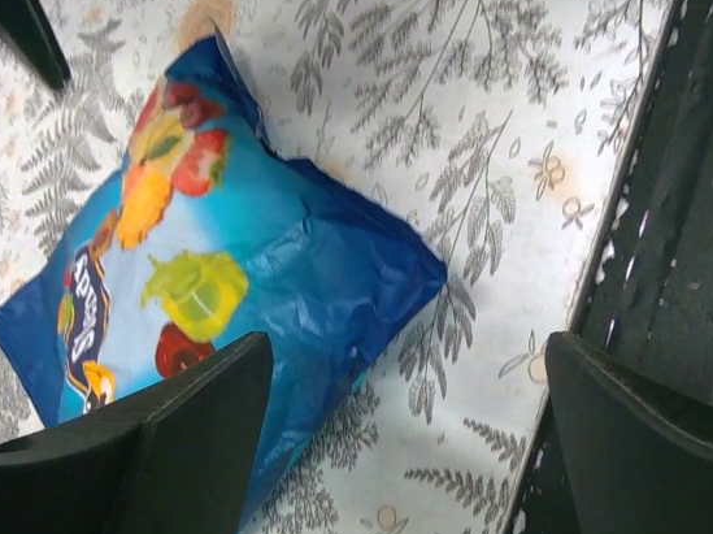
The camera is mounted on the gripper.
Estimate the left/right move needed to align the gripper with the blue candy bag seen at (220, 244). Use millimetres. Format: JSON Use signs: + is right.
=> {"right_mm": -67}
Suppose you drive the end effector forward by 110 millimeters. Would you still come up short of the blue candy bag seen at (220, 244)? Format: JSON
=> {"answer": false}
